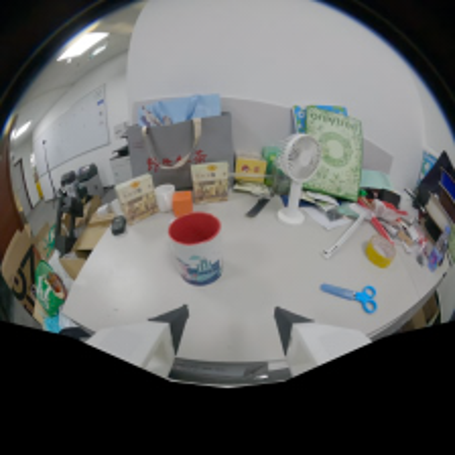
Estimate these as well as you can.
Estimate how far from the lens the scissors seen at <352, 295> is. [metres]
roughly 0.237 metres
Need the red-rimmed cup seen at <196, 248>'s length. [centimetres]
roughly 12.2 centimetres
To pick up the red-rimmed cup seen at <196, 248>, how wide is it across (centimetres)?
roughly 6.8 centimetres
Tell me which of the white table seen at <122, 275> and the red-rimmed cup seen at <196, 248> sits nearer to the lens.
the red-rimmed cup
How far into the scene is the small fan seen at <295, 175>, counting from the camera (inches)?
roughly 13.7 inches
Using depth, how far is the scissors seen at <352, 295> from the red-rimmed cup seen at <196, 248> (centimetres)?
roughly 27.7 centimetres
